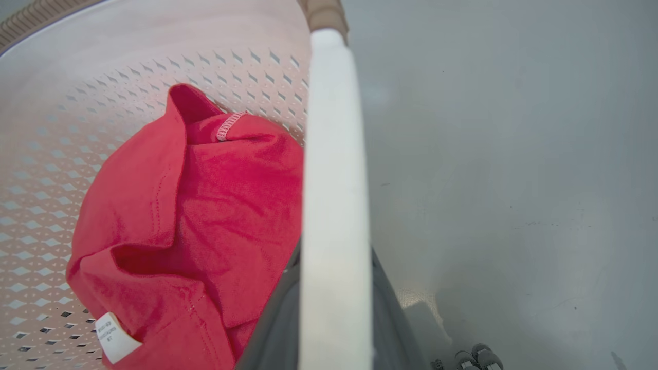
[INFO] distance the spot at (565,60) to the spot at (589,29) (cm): 4.7
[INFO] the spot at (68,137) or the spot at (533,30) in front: spot at (68,137)
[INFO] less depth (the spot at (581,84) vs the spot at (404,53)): spot at (581,84)
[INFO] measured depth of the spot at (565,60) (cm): 28.8
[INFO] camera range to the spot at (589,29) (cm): 27.9
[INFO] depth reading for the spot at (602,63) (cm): 27.4
